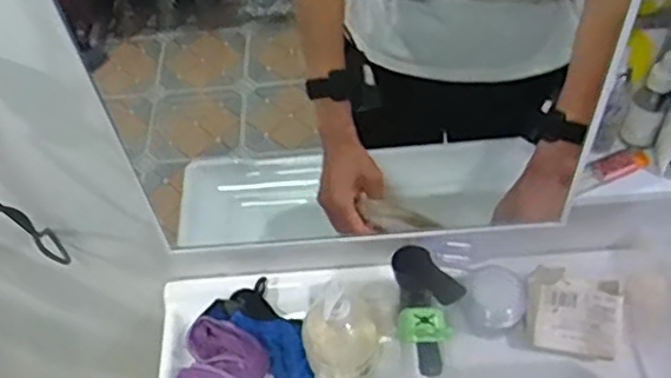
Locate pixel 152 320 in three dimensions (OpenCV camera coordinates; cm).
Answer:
(-24.7, 17.8, 90.0)

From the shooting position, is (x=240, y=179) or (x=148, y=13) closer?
(x=240, y=179)

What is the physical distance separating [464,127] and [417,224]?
253 millimetres

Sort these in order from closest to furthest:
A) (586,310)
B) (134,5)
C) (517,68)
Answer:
(586,310) → (517,68) → (134,5)

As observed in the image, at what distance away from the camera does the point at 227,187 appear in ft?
3.062

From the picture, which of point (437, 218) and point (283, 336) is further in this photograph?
point (437, 218)

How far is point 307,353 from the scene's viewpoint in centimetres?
77.2

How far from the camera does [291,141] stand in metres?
2.149

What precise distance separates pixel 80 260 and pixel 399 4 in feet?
1.678

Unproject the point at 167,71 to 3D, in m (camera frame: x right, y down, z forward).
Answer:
(-0.595, -0.417, 2.360)

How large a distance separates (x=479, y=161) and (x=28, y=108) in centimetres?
58.0

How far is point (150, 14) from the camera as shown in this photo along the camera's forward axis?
8.110 ft

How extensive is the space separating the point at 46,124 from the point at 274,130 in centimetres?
155.3

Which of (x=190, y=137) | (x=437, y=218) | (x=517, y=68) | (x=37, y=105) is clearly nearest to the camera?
(x=37, y=105)

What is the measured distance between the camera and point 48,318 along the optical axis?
92.2 cm

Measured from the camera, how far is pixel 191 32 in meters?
2.531

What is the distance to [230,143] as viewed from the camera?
2139 mm

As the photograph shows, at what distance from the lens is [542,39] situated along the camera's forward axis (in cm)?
86.0

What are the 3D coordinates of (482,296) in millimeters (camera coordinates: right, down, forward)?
(167, 122, 789)

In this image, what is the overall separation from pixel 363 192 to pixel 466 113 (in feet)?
0.820

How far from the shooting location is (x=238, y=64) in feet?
8.041

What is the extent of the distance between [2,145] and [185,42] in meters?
1.940

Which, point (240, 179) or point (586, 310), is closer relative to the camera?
point (586, 310)
